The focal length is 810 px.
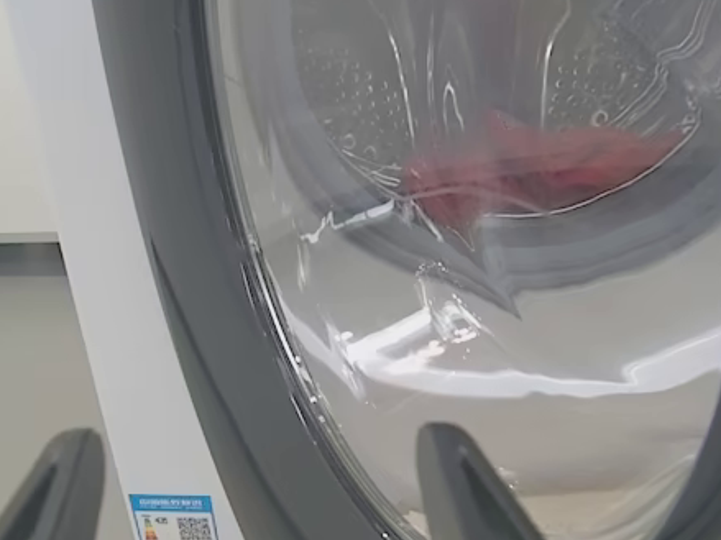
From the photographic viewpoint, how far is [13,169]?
105.1cm

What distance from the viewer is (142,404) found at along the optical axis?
20.41 inches

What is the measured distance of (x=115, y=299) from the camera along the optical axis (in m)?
0.477

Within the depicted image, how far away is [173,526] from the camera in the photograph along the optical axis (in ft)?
1.877

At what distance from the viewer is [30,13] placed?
15.36 inches

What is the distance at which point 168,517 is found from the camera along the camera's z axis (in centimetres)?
56.9
